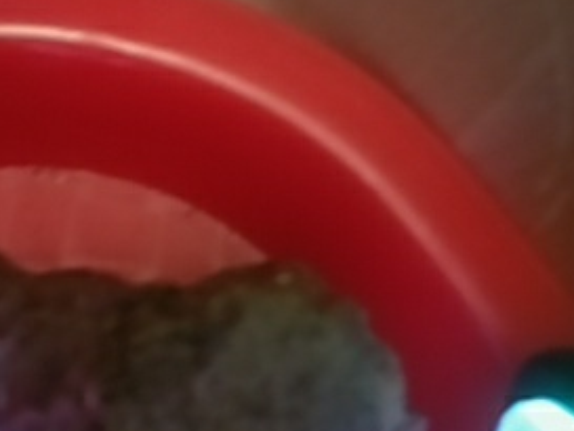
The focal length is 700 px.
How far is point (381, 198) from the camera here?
0.07 metres

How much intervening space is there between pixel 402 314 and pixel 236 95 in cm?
2.7

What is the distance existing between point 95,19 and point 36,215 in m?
0.02

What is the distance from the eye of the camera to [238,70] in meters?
0.07

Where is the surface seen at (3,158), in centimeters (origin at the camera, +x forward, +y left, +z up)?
(7.2, 3.0, 0.6)

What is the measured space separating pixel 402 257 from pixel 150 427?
2.9 cm

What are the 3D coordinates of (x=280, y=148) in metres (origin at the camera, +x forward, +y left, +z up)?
(0.068, 0.001, 0.007)

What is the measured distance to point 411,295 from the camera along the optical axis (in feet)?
0.23

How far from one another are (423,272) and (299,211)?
0.54 inches

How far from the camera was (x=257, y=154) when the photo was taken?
69 millimetres

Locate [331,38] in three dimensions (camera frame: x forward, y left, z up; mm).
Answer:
(74, -5, 19)

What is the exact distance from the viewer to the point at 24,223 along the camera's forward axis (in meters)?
0.07

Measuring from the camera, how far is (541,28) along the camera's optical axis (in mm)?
54

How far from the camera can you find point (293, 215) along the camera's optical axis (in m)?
0.07

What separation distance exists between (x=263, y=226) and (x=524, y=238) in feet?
0.09

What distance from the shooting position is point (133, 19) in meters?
0.07

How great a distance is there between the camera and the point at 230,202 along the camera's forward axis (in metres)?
0.07
